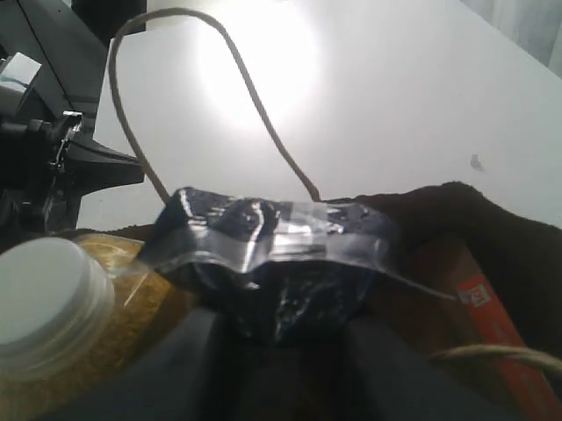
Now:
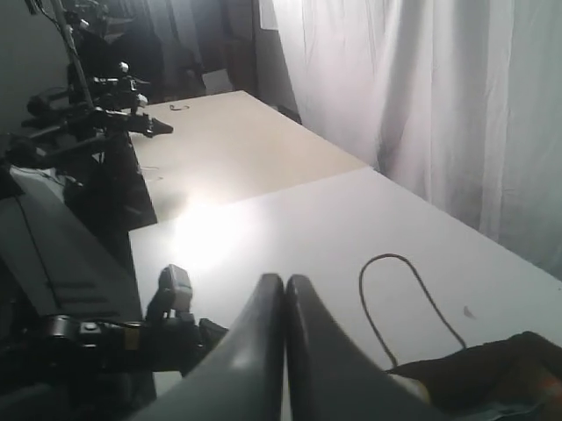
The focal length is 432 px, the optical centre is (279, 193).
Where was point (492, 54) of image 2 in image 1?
out of view
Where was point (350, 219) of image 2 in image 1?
[369, 30]
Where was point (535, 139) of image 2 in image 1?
out of view
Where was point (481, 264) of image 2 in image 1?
[524, 90]
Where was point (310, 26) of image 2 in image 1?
out of view
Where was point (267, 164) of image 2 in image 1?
out of view
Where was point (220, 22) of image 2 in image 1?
out of view
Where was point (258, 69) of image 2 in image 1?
out of view
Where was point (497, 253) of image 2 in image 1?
[553, 76]
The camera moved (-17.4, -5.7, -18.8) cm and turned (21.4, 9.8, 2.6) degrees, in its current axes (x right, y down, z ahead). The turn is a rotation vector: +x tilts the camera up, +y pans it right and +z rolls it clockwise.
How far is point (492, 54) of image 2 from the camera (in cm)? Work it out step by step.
Match in image 1: out of view, so can't triangulate
Depth ≈ 100.4 cm
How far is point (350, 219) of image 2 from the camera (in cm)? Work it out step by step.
Match in image 1: (369, 30)
Lens distortion: small
Corrected for the turn = (369, 30) rotated by (-21.4, -9.8, -2.6) degrees = (286, 198)
Parallax in x = 286 − 350 = -64 px
Pixels from centre = 286 − 279 = 7 px
Depth = (focal length × move right − pixels from centre × move ahead) ÷ parallax = (432 × (-17.4) − 7 × (-18.8)) ÷ (-64) = (-7516.8 − (-131.6)) ÷ (-64) = -7385.2 ÷ (-64) = 115.4 cm
